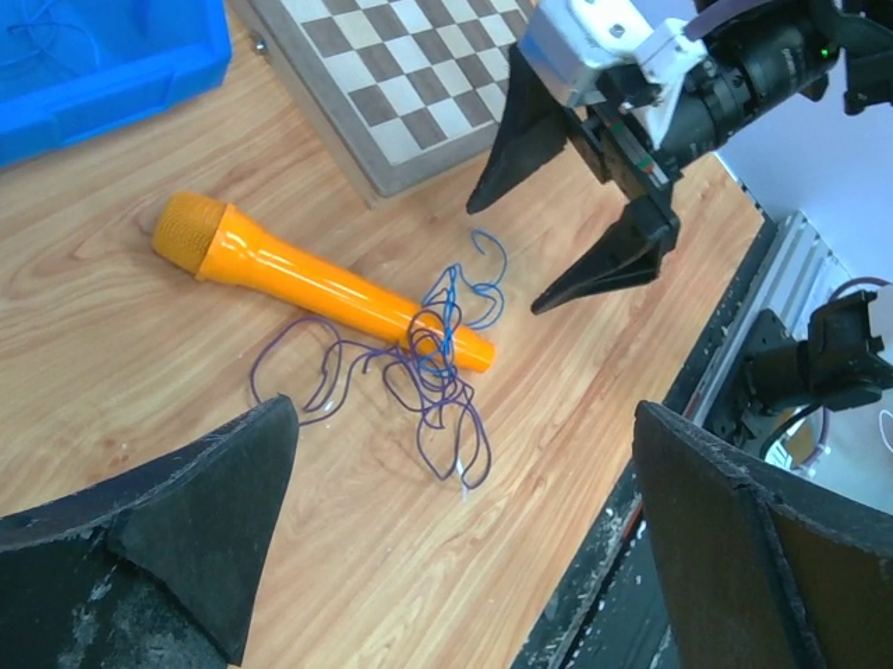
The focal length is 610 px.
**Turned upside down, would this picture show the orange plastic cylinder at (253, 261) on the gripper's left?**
no

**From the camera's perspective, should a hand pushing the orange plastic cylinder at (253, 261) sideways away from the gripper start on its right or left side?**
right

